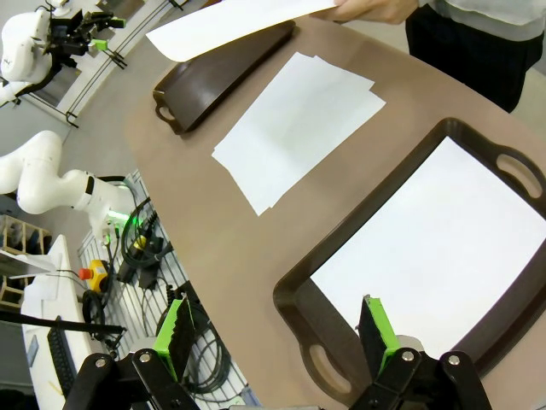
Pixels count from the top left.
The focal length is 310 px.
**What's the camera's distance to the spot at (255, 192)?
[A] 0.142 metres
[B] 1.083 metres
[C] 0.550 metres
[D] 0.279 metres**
C

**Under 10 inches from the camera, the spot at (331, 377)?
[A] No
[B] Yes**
A

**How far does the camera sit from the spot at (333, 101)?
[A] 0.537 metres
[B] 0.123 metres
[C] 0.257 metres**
A

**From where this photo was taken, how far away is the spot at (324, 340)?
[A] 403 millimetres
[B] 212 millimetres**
A

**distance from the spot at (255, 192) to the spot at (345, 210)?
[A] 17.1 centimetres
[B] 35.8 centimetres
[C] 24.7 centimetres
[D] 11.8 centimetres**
A

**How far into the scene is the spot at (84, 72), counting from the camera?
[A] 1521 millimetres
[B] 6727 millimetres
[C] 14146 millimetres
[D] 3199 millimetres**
D

